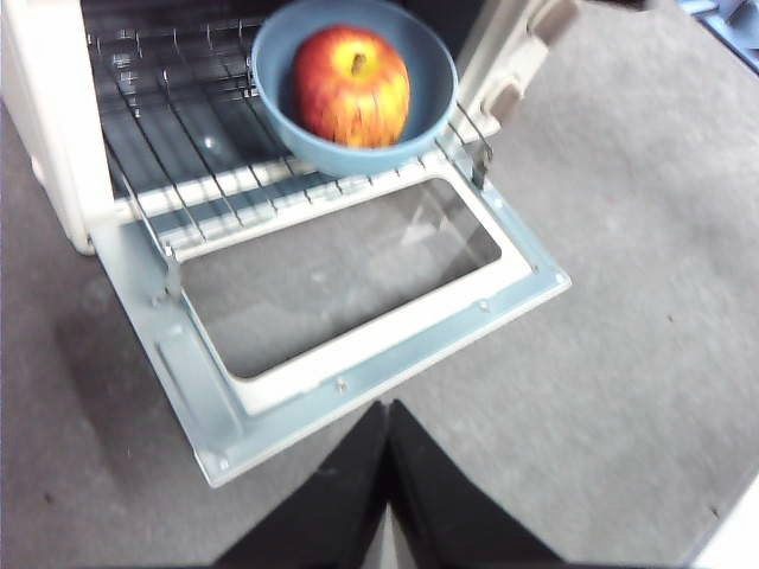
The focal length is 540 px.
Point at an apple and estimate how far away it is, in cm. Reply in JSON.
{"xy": [352, 87], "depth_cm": 32.8}
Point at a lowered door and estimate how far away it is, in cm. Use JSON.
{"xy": [357, 308], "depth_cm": 39.8}
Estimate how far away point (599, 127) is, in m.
0.62
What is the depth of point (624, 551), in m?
0.36
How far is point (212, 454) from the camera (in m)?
0.28
